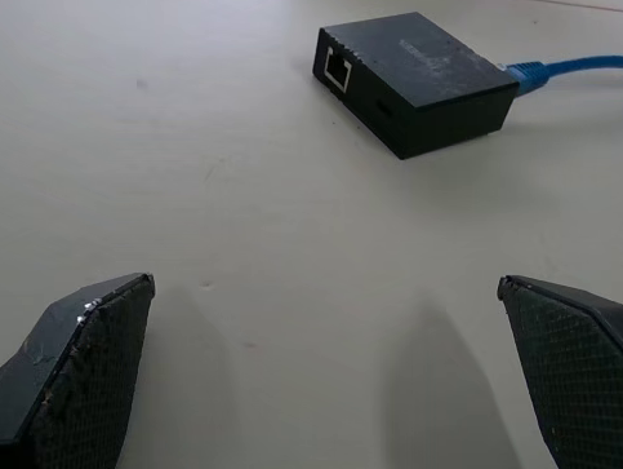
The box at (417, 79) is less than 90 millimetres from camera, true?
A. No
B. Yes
A

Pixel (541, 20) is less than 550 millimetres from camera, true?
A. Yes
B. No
A

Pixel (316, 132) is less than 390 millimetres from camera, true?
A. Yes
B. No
A

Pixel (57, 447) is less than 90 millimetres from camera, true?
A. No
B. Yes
B

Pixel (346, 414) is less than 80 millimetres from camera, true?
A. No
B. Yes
A

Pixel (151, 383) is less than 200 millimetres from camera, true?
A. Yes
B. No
A

